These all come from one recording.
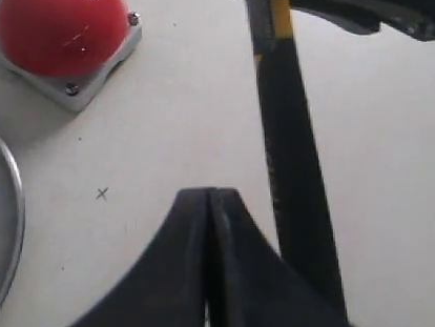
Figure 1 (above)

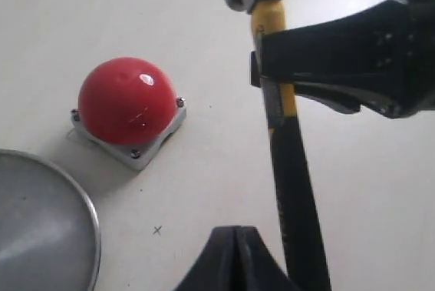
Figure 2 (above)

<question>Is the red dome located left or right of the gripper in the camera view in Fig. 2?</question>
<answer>left</answer>
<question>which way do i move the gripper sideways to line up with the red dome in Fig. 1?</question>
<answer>left</answer>
